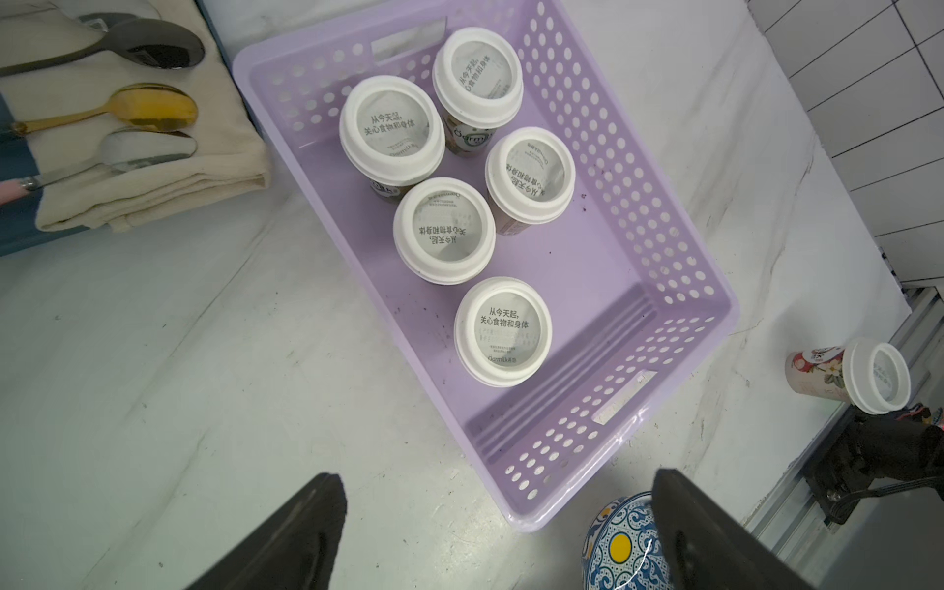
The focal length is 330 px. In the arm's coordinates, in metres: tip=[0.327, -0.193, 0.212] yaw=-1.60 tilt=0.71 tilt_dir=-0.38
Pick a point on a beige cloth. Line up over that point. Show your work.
Beige cloth: at (100, 197)
Going straight down, the gripper lands at: (419, 403)
Error right in the picture ≈ -0.209 m
Error up in the picture ≈ 0.129 m
Picture right, in the arm's axes = (cos(yaw), sin(yaw)) = (cos(-1.60), sin(-1.60)) = (-0.029, -1.000)
Picture up, in the arm's axes = (-sin(yaw), cos(yaw)) = (1.000, -0.029)
Move = error right × picture right + error up × picture up = -0.209 × (-0.029, -1.000) + 0.129 × (1.000, -0.029) = (0.135, 0.205) m
Goal = tip + move = (0.327, -0.193) + (0.135, 0.205) = (0.462, 0.012) m
Distance to move = √(0.135² + 0.205²) = 0.245 m
Lined up to begin with (within 0.02 m)? 0.245 ≥ 0.02, so no
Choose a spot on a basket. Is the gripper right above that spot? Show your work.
Basket: at (621, 269)
Going straight down, the gripper lands at: (419, 403)
Error right in the picture ≈ 0.207 m
Error up in the picture ≈ 0.124 m
Picture right, in the arm's axes = (cos(yaw), sin(yaw)) = (cos(-1.60), sin(-1.60)) = (-0.029, -1.000)
Picture up, in the arm's axes = (-sin(yaw), cos(yaw)) = (1.000, -0.029)
Move = error right × picture right + error up × picture up = 0.207 × (-0.029, -1.000) + 0.124 × (1.000, -0.029) = (0.118, -0.211) m
Goal = tip + move = (0.327, -0.193) + (0.118, -0.211) = (0.445, -0.404) m
Distance to move = √(0.118² + (-0.211)²) = 0.242 m
Lined up (within 0.02 m)? 0.242 ≥ 0.02, so no
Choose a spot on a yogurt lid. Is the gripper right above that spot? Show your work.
Yogurt lid: at (444, 222)
Going straight down, the gripper lands at: (419, 403)
Error right in the picture ≈ 0.004 m
Error up in the picture ≈ 0.121 m
Picture right, in the arm's axes = (cos(yaw), sin(yaw)) = (cos(-1.60), sin(-1.60)) = (-0.029, -1.000)
Picture up, in the arm's axes = (-sin(yaw), cos(yaw)) = (1.000, -0.029)
Move = error right × picture right + error up × picture up = 0.004 × (-0.029, -1.000) + 0.121 × (1.000, -0.029) = (0.121, -0.008) m
Goal = tip + move = (0.327, -0.193) + (0.121, -0.008) = (0.448, -0.201) m
Distance to move = √(0.121² + (-0.008)²) = 0.121 m
Lined up (within 0.02 m)? 0.121 ≥ 0.02, so no
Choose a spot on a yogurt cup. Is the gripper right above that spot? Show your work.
Yogurt cup: at (391, 126)
Going straight down, the gripper lands at: (419, 403)
Error right in the picture ≈ -0.033 m
Error up in the picture ≈ 0.180 m
Picture right, in the arm's axes = (cos(yaw), sin(yaw)) = (cos(-1.60), sin(-1.60)) = (-0.029, -1.000)
Picture up, in the arm's axes = (-sin(yaw), cos(yaw)) = (1.000, -0.029)
Move = error right × picture right + error up × picture up = -0.033 × (-0.029, -1.000) + 0.180 × (1.000, -0.029) = (0.181, 0.028) m
Goal = tip + move = (0.327, -0.193) + (0.181, 0.028) = (0.508, -0.165) m
Distance to move = √(0.181² + 0.028²) = 0.183 m
Lined up (within 0.02 m)? 0.183 ≥ 0.02, so no
